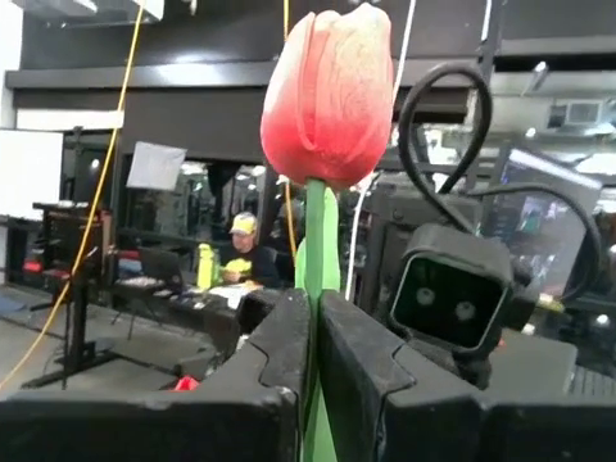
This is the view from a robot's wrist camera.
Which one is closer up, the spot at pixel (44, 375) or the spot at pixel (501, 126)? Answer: The spot at pixel (44, 375)
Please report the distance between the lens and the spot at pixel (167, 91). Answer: 11.5 ft
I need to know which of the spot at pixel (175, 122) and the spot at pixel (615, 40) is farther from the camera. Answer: The spot at pixel (175, 122)
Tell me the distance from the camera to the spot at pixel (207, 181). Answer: 11.8 ft
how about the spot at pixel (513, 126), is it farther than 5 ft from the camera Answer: Yes
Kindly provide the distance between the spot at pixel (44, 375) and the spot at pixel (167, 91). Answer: 7.9 ft
